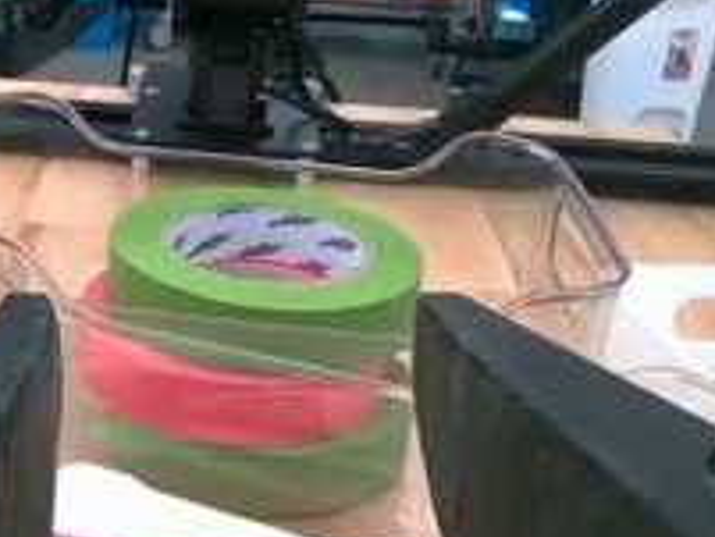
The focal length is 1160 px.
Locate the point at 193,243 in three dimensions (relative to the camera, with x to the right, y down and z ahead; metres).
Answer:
(-0.068, -0.010, 0.474)

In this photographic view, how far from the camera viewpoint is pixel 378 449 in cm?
43.9

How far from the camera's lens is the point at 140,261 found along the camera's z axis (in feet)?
1.367

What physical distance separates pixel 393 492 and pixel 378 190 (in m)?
0.344

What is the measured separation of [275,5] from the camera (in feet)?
2.382

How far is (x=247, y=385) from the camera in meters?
0.403

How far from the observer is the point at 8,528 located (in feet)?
0.265

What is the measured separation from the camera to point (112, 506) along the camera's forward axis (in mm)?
354

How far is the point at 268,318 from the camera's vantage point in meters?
0.399

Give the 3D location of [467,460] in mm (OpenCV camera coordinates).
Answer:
(8, 15, 96)

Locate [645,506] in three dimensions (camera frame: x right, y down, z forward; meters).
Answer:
(0.016, 0.013, 0.072)

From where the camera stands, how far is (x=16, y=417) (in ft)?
0.266

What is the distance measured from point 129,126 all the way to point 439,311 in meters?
0.687

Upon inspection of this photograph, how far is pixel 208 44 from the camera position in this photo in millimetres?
739
